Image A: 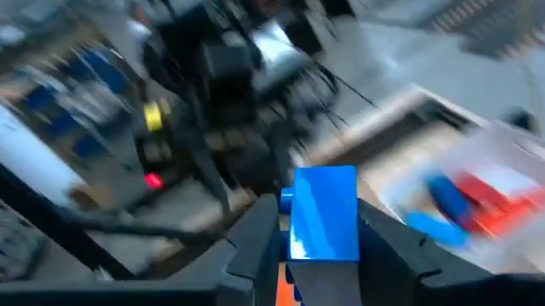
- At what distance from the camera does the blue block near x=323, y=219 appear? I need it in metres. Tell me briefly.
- 0.10 m, roughly.
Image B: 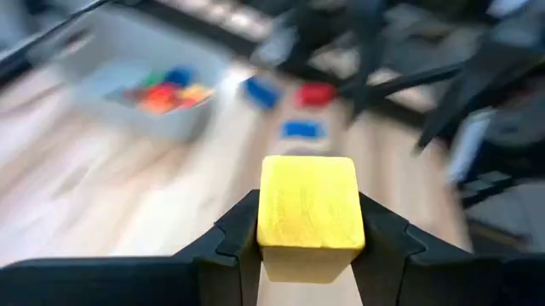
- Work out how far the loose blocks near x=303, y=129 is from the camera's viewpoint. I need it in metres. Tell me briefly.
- Looks like 0.47 m.
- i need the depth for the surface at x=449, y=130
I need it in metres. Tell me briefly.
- I'd say 0.60 m.
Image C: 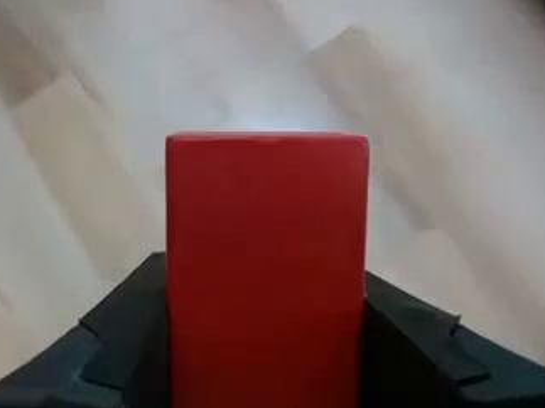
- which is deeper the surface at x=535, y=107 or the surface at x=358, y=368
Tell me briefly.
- The surface at x=535, y=107 is farther.
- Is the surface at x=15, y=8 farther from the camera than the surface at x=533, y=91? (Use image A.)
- yep
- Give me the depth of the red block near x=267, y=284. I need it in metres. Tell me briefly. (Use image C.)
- 0.08 m from the camera.
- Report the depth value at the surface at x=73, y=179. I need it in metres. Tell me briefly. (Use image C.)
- It's 0.24 m away.
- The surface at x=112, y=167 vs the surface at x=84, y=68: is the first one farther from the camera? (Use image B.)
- nope
